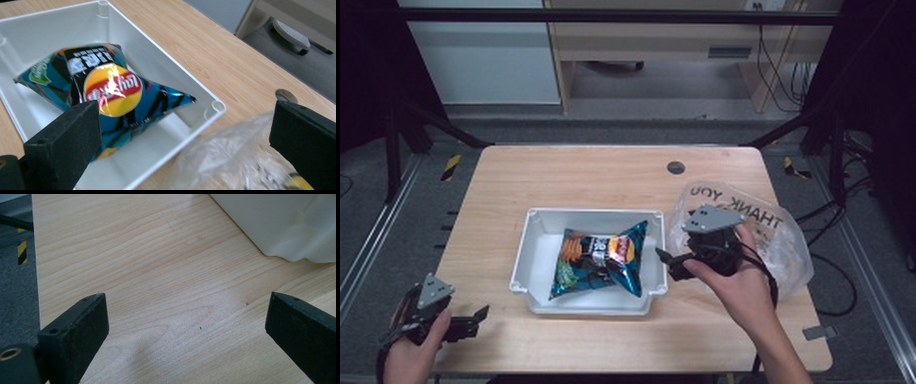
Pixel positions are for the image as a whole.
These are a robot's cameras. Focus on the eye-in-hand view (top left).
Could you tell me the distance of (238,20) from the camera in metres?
1.406

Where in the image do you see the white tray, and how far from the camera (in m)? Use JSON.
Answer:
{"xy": [157, 48], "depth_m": 0.291}

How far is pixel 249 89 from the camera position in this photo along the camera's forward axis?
393 millimetres

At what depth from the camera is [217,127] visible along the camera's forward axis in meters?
0.320

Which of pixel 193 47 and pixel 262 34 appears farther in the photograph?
pixel 262 34

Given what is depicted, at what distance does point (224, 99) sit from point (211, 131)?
3.19 inches

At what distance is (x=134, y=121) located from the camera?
0.203 meters

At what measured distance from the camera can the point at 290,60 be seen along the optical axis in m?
1.583

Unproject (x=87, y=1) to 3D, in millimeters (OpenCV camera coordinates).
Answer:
(-203, -236, 478)

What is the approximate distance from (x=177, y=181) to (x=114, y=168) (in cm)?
9.7

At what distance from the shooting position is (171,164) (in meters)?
0.266

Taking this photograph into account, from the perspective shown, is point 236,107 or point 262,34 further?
point 262,34

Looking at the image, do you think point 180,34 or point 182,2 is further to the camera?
point 182,2

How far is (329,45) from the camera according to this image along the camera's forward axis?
3.771 feet

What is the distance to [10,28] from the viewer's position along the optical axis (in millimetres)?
274

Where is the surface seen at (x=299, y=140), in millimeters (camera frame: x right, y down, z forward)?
(54, 19, 77)

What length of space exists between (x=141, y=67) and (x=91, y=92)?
6.60 inches

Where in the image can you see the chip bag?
(102, 99)

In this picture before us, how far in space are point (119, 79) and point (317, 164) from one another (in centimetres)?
17.0
